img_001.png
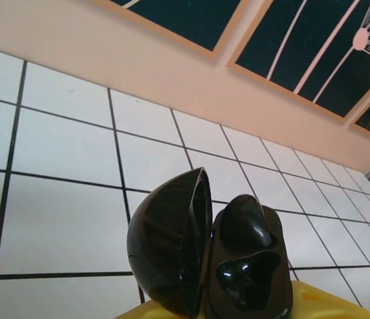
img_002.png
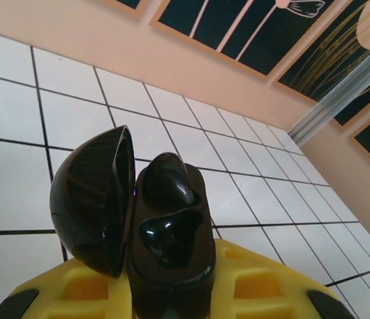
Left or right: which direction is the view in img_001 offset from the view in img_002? Left.
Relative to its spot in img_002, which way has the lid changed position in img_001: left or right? Right.
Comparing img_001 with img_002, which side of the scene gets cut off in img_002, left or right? Left.
